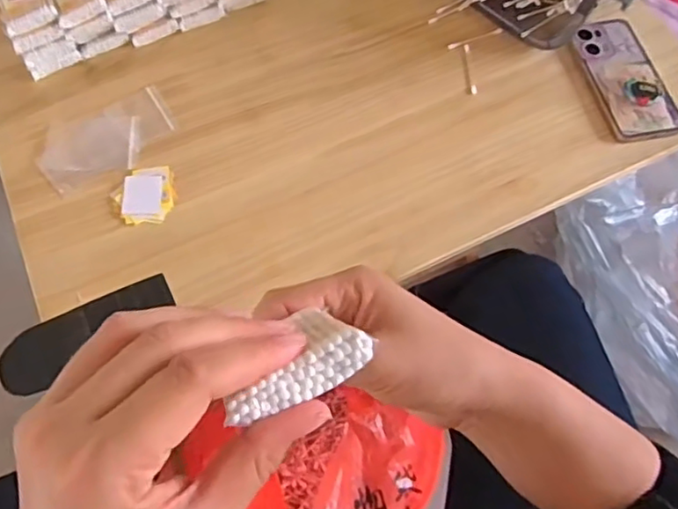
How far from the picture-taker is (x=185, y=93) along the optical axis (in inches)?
26.35

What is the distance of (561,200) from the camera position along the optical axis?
2.080 ft

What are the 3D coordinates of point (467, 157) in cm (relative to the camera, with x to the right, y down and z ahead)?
(13.6, -10.4, 64.3)

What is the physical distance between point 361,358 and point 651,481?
0.540 feet

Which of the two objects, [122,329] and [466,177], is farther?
[466,177]

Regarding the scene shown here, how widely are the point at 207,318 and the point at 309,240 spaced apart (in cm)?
39.6

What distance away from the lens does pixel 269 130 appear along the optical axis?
0.658 m

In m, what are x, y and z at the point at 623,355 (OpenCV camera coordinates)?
(0.434, 0.152, 0.961)

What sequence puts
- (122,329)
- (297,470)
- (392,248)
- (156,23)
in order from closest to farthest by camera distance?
(122,329), (392,248), (156,23), (297,470)

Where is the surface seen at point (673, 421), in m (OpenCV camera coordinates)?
(0.493, 0.244, 0.942)

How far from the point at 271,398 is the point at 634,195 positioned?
1039 mm

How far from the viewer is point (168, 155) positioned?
0.631 meters

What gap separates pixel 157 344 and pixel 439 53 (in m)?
0.595

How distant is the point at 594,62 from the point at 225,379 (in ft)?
2.156

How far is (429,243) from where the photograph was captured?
60.4cm

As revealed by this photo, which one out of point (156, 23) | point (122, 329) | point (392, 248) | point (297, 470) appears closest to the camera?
point (122, 329)

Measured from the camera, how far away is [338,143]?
2.129 feet

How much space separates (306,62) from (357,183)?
7.04 inches

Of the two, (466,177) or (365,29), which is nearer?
(466,177)

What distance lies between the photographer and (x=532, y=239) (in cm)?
121.5

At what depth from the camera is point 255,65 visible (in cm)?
69.4

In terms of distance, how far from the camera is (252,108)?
0.669 meters

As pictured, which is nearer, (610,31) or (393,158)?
(393,158)
